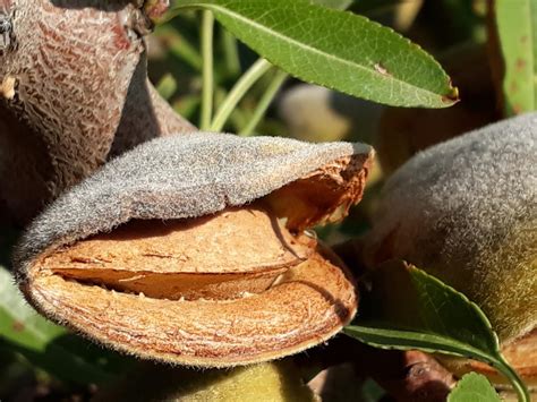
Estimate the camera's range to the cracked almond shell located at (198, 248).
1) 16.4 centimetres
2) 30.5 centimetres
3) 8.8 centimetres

1

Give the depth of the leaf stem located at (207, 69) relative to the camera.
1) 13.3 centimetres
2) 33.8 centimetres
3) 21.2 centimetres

3

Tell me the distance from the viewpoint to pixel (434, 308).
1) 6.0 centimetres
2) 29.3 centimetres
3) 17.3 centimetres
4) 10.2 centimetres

3

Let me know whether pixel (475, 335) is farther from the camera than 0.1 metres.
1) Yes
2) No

1

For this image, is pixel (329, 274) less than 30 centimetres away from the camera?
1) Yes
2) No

1

